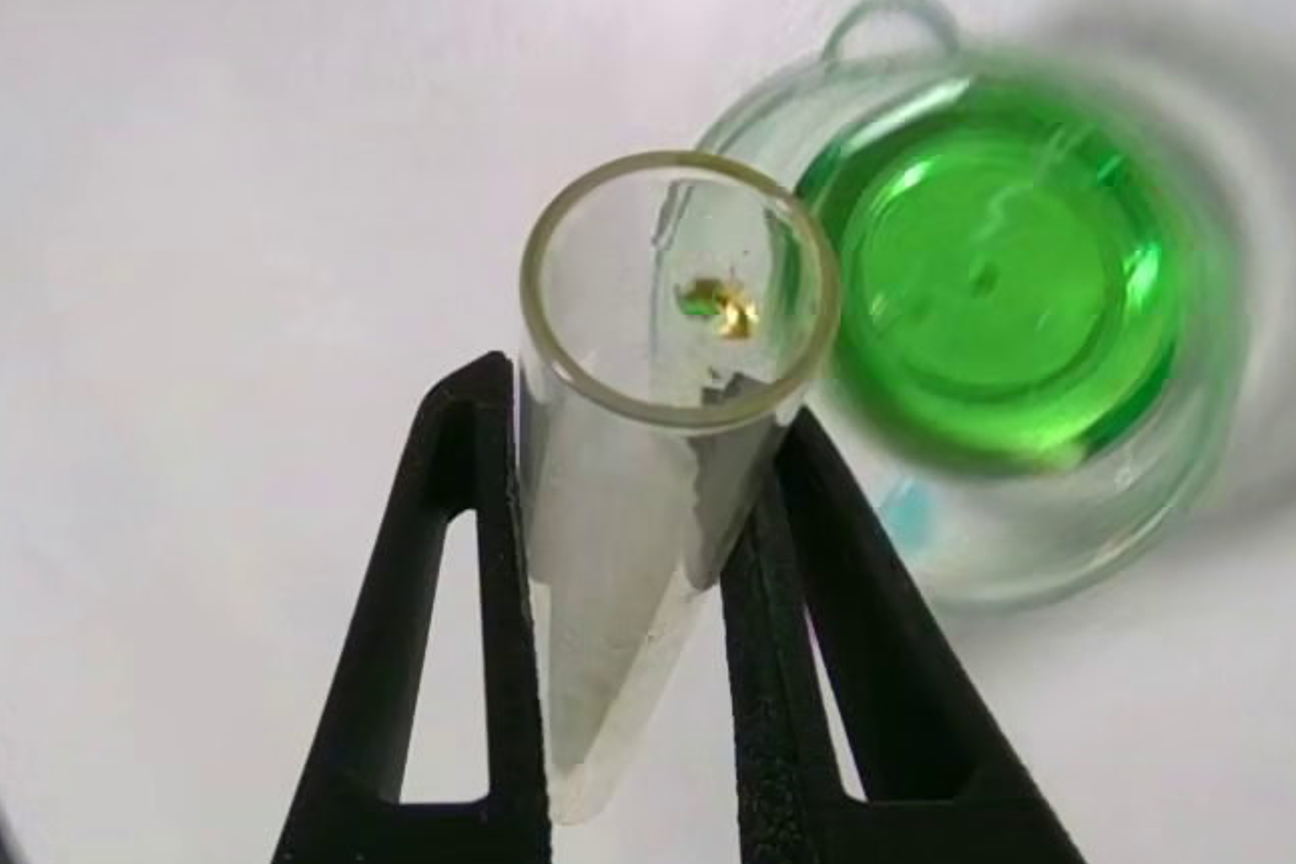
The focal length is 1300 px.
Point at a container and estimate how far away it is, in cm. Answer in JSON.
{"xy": [1042, 562], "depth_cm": 23.8}
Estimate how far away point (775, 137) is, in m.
0.23
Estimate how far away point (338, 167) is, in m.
0.30
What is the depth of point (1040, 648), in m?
0.24
